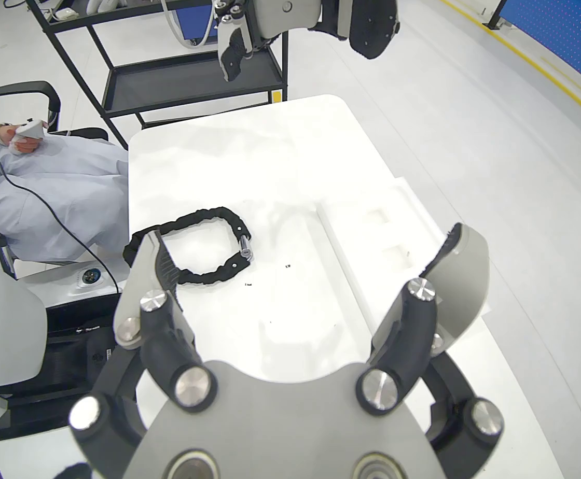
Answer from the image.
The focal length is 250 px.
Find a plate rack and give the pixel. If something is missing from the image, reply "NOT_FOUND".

NOT_FOUND

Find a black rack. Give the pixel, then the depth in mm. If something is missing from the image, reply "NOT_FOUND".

<179, 83>, 1026 millimetres

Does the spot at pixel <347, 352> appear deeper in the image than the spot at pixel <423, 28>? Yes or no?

No

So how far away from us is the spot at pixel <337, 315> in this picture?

Approximately 454 millimetres

